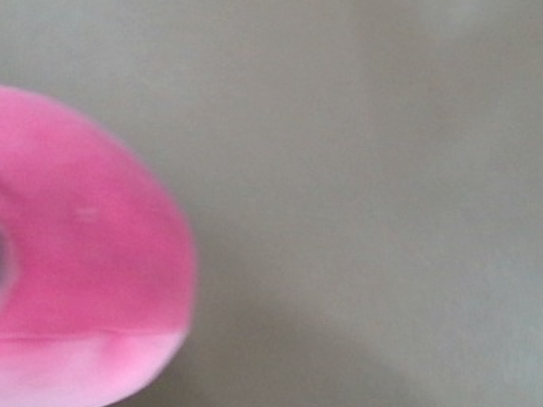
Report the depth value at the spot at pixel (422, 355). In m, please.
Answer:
0.555 metres
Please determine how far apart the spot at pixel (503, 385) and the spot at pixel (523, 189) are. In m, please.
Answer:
0.171 metres
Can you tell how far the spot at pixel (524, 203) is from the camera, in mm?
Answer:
556 millimetres
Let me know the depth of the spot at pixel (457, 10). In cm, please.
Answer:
57.9 centimetres
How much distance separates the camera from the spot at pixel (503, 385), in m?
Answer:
0.543 metres
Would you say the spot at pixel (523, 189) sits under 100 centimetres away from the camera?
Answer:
yep
